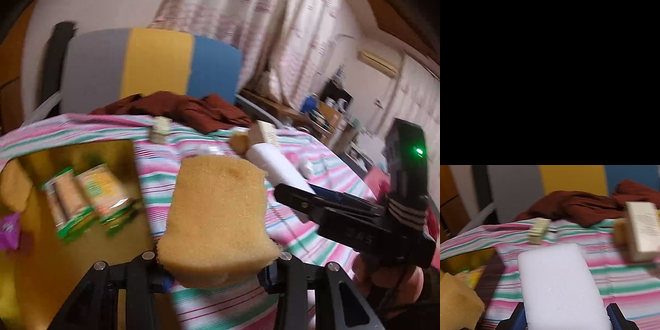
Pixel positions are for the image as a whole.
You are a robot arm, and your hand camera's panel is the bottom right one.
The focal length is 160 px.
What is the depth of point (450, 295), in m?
0.12
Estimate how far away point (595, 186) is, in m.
0.86
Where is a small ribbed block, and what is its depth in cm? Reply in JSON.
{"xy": [538, 231], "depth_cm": 35.4}
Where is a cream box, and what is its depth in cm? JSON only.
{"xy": [644, 232], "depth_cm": 23.0}
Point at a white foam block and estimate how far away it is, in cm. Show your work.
Location: (563, 299)
Endpoints: (524, 309), (600, 295)
Size in the image = sqrt((600 - 524)^2 + (309 - 295)^2) = 77 px
Real size: about 5.5 cm
Depth = focal length * real size / size in the image = 160 * 5.5 / 77 = 11.4 cm
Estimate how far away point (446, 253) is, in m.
0.50
